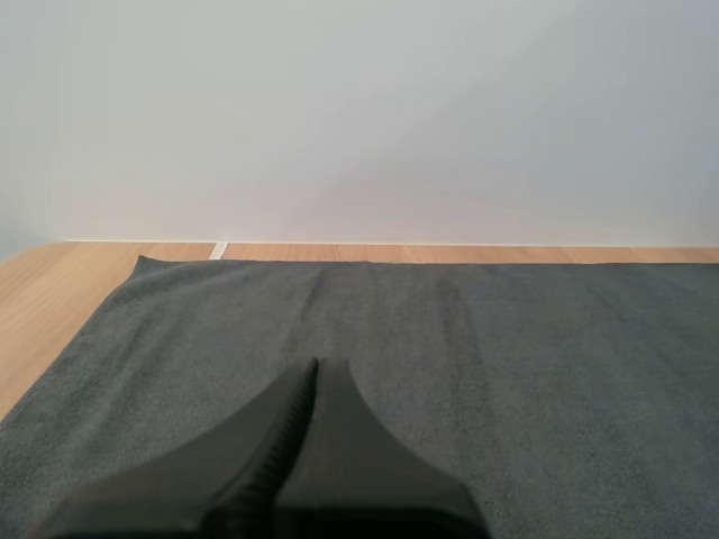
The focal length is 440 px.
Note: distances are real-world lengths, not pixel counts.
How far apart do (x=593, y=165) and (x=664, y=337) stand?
7.41 inches

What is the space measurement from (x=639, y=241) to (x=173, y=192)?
524mm

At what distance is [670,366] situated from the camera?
330 mm

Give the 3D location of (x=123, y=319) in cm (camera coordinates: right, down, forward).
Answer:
(-20.2, 4.3, 35.8)

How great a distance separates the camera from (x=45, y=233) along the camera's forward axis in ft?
1.576

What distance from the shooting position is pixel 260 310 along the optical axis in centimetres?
37.9

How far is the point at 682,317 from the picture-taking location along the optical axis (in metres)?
0.385

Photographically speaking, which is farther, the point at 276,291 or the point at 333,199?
the point at 333,199

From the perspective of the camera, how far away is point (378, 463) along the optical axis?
2.51 inches

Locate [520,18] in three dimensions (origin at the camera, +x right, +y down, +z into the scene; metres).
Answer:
(0.134, -0.217, 0.378)

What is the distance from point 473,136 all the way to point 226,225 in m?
0.278

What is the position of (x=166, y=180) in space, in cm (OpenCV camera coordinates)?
(-20.8, -9.0, 45.1)

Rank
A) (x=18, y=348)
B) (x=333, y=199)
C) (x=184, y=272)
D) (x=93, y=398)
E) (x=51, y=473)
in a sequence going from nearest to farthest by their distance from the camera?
(x=51, y=473)
(x=93, y=398)
(x=18, y=348)
(x=184, y=272)
(x=333, y=199)

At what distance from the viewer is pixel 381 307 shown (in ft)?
1.246

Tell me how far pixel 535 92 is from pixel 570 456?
12.61 inches

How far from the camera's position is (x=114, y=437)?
0.861ft

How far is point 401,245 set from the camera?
0.495 meters

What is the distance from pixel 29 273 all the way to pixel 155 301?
6.22 inches

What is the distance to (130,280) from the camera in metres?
0.405

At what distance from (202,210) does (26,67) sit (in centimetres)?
19.3

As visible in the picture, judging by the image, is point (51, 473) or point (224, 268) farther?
point (224, 268)

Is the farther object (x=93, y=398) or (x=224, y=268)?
(x=224, y=268)

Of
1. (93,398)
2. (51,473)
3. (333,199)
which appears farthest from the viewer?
(333,199)
